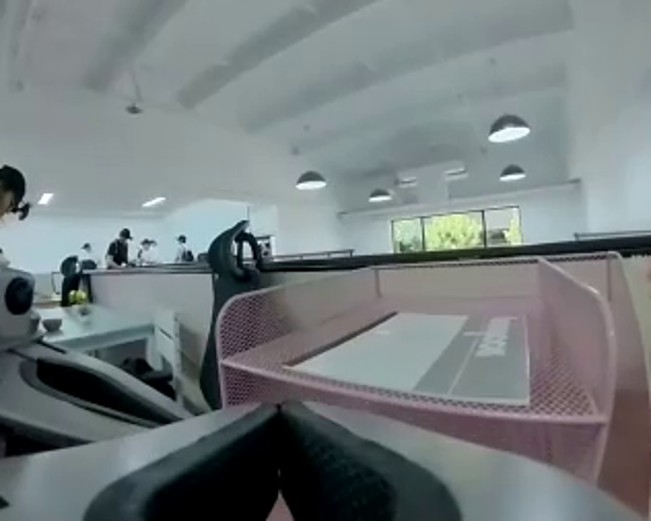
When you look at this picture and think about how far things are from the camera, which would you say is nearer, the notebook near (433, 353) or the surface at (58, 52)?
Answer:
the notebook near (433, 353)
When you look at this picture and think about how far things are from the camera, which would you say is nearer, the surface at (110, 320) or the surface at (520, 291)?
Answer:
the surface at (520, 291)
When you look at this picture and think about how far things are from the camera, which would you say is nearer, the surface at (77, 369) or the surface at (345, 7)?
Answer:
the surface at (77, 369)
